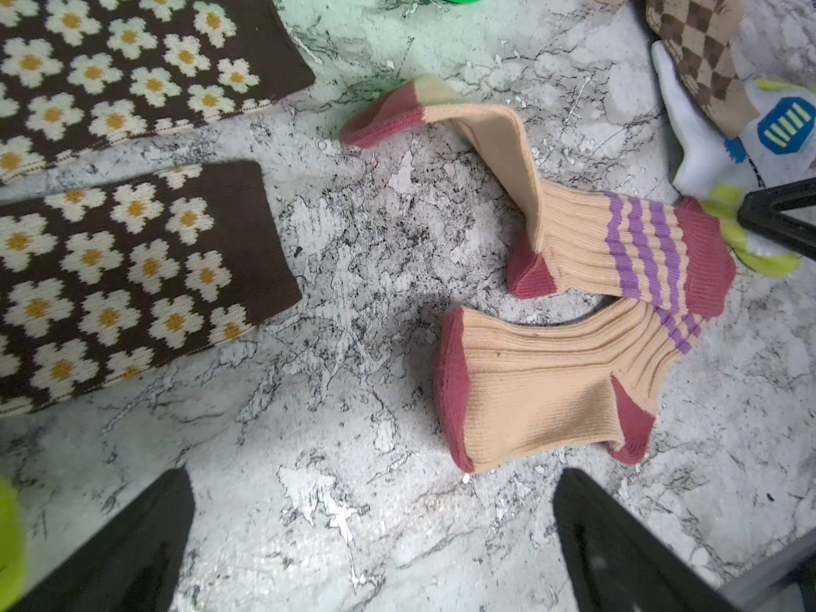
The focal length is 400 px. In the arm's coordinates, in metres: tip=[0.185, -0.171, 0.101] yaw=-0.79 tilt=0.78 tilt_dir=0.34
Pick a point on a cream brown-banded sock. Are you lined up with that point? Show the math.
Cream brown-banded sock: pixel (533, 390)
Going straight down, the gripper lands at: (286, 426)
Offset right in the image ≈ 0.139 m
Offset up in the image ≈ 0.010 m
Image right, in the arm's axes = (cos(yaw), sin(yaw)) = (cos(-0.79), sin(-0.79)) = (0.704, -0.710)
Image up, in the arm's axes = (-sin(yaw), cos(yaw)) = (0.710, 0.704)
Move = offset right × image right + offset up × image up = 0.139 × (0.704, -0.710) + 0.010 × (0.710, 0.704) = (0.105, -0.092) m
New position = tip + move = (0.185, -0.171) + (0.105, -0.092) = (0.290, -0.263) m
Distance to move = √(0.105² + (-0.092)²) = 0.140 m
Lined up (within 0.02 m)? 0.140 ≥ 0.02, so no
